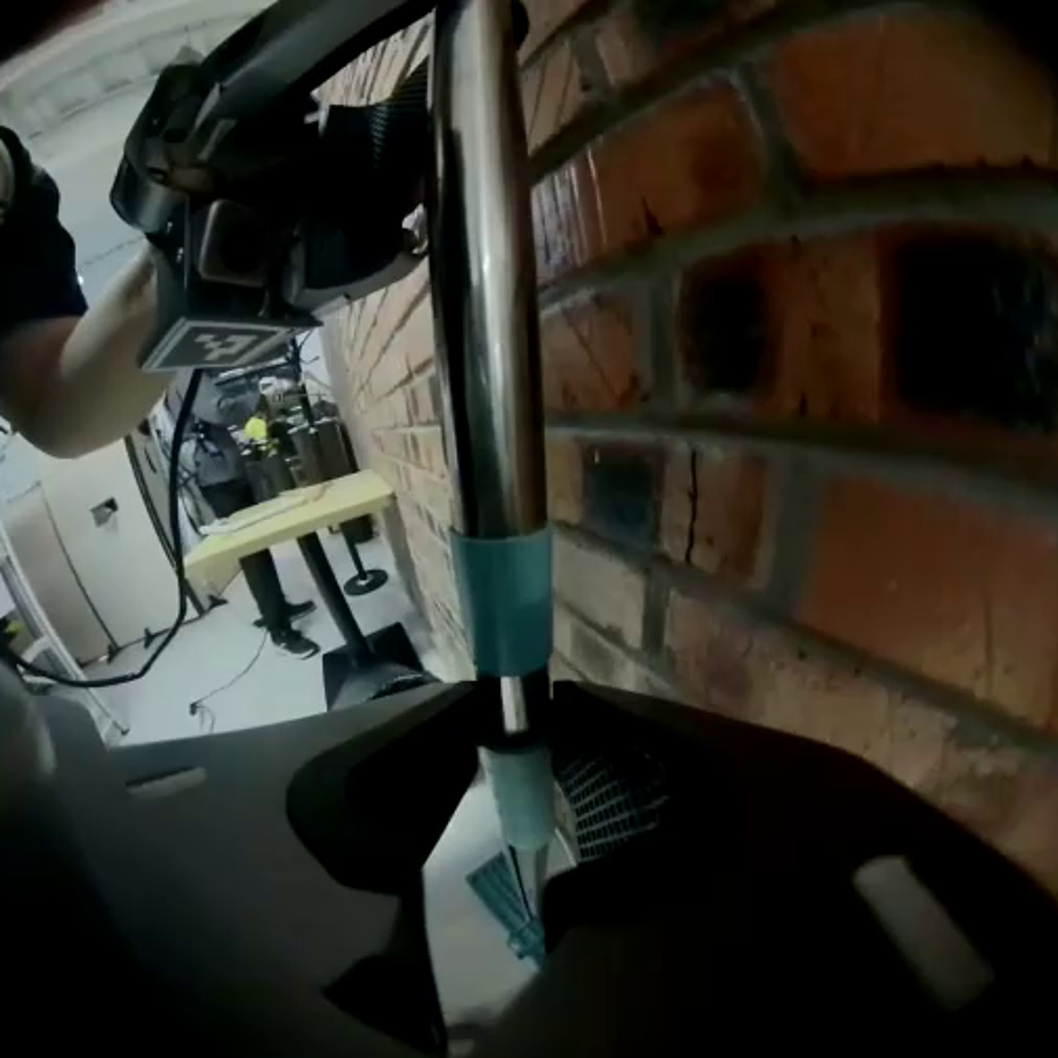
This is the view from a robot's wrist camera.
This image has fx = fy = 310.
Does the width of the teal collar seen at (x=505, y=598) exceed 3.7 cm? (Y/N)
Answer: N.
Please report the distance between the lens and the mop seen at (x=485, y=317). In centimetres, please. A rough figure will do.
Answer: 6
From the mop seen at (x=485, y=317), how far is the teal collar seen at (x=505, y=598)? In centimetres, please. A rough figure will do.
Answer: 7
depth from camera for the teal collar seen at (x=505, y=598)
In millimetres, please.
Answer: 86
